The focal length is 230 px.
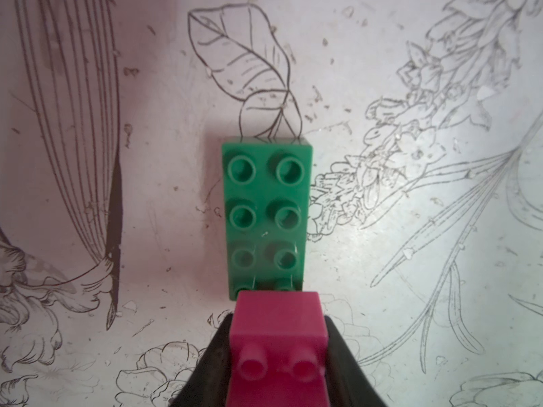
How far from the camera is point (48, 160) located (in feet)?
0.339

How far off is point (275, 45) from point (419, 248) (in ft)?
0.349

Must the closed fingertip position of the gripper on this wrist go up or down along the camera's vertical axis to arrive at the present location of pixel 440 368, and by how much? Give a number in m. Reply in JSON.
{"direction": "down", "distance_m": 0.044}

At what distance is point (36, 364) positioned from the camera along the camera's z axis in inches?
5.88

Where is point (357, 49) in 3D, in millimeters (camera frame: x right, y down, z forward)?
(32, -54, 83)

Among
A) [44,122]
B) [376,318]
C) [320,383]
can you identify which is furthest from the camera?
[376,318]

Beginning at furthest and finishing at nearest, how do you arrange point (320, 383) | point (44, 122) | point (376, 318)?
point (376, 318), point (44, 122), point (320, 383)

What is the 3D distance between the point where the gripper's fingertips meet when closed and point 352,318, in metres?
0.052

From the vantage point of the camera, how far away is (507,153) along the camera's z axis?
9.2 cm

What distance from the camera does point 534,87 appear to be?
84 mm

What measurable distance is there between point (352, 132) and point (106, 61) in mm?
99

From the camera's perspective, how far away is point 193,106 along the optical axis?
0.304 feet

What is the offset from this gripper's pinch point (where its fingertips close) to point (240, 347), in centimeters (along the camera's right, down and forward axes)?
(-1.3, -0.5, -2.1)

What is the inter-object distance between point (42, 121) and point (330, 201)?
0.126 m

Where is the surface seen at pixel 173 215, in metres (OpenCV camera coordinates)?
(-0.046, 0.005, 0.109)

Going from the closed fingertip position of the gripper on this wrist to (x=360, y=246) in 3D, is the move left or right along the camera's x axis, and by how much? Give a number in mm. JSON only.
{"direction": "right", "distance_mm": 40}

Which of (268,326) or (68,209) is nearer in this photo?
(268,326)

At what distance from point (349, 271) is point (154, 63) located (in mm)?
121

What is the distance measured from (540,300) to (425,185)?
0.093 metres

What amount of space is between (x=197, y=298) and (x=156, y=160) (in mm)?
71

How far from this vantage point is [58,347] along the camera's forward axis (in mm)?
143

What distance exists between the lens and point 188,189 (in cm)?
10.5

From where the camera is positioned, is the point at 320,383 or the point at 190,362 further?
the point at 190,362

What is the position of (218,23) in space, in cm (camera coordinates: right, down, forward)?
(-1.9, -6.1, 8.3)

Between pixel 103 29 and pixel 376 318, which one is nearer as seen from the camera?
pixel 103 29

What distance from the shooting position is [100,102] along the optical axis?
9.4 cm

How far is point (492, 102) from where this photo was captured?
0.284 ft
